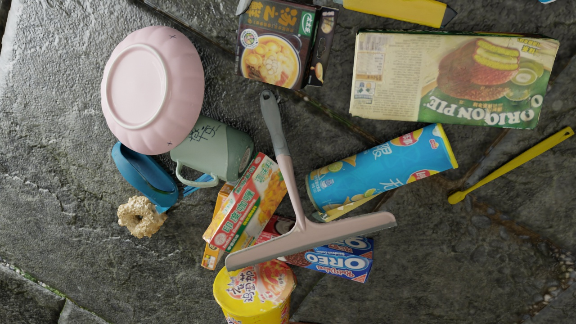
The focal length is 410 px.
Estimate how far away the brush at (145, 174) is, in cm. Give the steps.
Edges: (114, 144), (174, 204)
Physical size across the line of sight ≈ 13.9 cm
Size in the image = √((174 - 114)² + (204 - 144)²) = 85 px
Distance = focal length × physical size / size in the image = 410 × 13.9 / 85 = 67.0 cm
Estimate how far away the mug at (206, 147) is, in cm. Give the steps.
Edges: (170, 151), (253, 151)
Physical size across the line of sight ≈ 12.7 cm
Size in the image = 253 - 170 = 83 px
Distance = focal length × physical size / size in the image = 410 × 12.7 / 83 = 62.7 cm
